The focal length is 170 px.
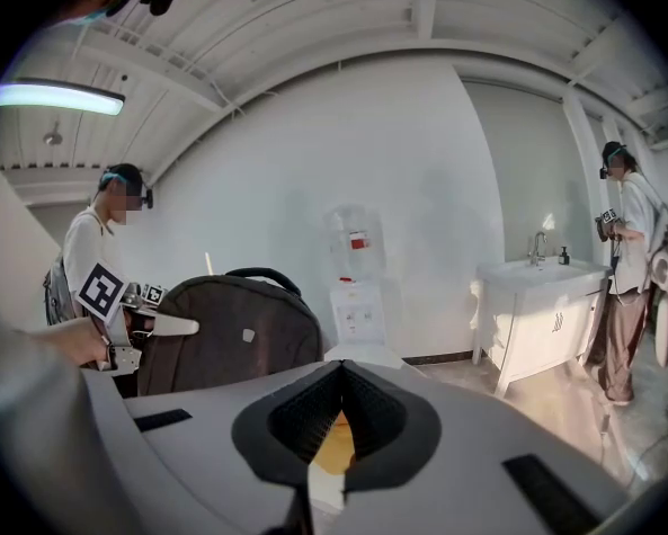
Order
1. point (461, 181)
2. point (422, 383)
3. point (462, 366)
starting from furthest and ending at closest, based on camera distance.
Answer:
point (462, 366)
point (461, 181)
point (422, 383)

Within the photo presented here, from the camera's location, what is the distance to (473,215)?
3.115 feet

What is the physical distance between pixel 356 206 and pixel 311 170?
0.56 meters

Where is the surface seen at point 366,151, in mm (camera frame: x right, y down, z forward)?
(226, -840, 1088)

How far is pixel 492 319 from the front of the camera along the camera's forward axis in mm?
836

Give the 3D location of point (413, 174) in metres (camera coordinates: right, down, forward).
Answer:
(0.542, -0.652, 1.026)

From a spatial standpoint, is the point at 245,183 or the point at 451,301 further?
the point at 245,183

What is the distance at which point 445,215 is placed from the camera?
39.77 inches

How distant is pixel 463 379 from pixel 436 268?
878mm

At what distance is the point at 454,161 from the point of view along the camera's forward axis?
0.93 m

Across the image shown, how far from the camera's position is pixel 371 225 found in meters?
1.17

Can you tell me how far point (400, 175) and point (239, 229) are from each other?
144.7 centimetres

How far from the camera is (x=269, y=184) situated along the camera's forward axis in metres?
1.34

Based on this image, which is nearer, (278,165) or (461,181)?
(461,181)

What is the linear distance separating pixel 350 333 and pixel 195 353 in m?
0.92

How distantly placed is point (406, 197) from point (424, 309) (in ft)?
2.68

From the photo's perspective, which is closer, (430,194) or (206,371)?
(206,371)

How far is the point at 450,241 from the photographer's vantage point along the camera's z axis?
1.03 meters

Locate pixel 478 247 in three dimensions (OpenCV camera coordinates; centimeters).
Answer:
(101.1, -15.4, 97.0)

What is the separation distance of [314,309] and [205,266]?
4.658ft

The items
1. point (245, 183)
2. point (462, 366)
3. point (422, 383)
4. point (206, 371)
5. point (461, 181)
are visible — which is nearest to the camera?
point (422, 383)

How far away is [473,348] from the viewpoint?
1.05m

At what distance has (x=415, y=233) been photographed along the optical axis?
1092mm
